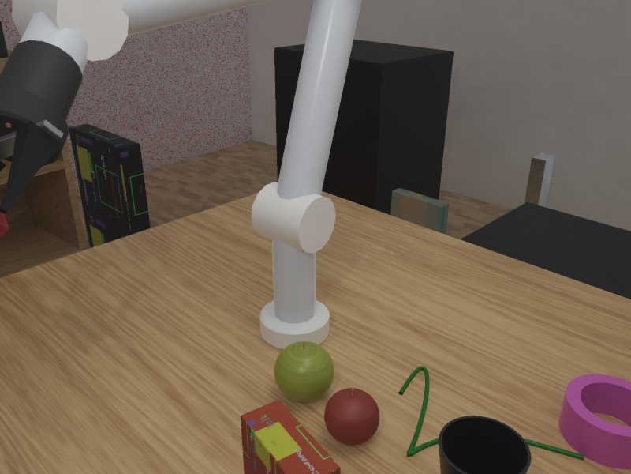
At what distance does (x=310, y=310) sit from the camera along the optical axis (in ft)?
2.866

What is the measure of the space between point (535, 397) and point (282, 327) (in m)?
0.357

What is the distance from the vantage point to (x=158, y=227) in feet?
4.145

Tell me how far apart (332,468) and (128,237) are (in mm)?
897

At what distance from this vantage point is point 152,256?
113.9cm

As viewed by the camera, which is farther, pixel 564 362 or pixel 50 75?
pixel 564 362

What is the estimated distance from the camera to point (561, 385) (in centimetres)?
80.0

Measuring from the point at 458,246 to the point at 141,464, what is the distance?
745mm

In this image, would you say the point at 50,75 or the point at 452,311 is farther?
the point at 452,311

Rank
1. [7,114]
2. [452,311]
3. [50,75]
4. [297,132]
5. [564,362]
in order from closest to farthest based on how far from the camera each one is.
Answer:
[7,114]
[50,75]
[297,132]
[564,362]
[452,311]

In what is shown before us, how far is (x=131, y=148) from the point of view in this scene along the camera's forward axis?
2424 millimetres

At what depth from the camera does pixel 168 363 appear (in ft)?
2.750

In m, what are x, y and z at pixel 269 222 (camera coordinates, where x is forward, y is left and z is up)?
(0.806, 0.063, 0.020)

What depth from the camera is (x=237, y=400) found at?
30.31 inches

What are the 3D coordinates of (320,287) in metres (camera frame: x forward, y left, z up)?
(1.033, -0.009, -0.089)

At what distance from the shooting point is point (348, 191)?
2630 millimetres

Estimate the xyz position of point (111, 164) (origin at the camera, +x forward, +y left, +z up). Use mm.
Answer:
(2484, 858, 304)

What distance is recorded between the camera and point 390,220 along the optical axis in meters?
1.300

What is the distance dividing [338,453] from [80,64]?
506 mm

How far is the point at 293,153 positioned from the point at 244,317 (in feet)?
0.983

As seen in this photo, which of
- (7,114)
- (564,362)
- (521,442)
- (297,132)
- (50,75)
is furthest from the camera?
(564,362)

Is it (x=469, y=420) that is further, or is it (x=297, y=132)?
(x=297, y=132)

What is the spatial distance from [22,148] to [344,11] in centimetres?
43.8
